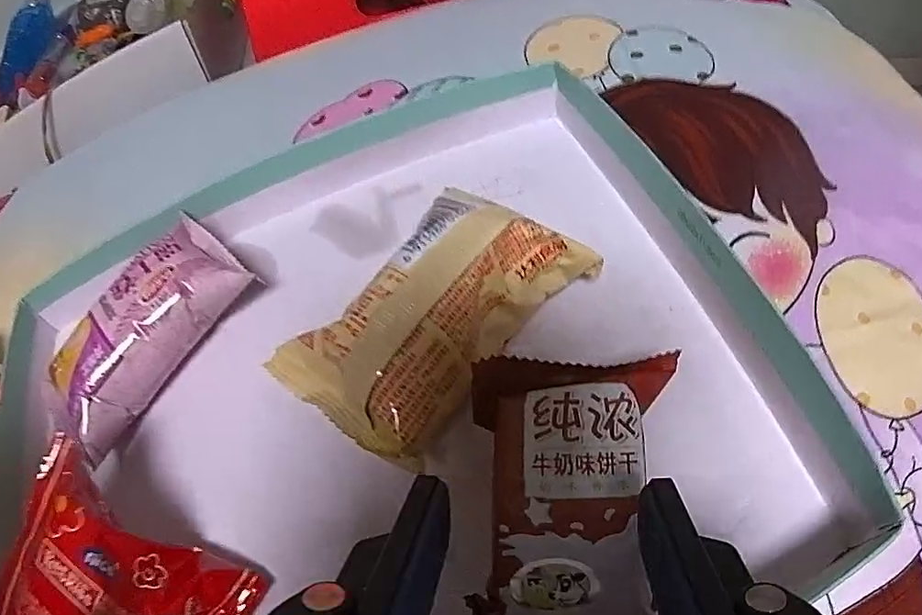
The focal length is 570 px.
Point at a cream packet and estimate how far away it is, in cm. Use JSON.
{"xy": [437, 329], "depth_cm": 15.5}
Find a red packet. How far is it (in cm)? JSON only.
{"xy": [116, 576], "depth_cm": 11.7}
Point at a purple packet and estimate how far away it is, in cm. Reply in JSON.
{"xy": [148, 319], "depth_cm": 16.8}
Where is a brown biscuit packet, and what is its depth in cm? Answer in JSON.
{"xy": [574, 494], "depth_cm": 14.0}
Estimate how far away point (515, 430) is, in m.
0.150
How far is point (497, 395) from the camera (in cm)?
15.6
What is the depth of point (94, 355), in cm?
15.9
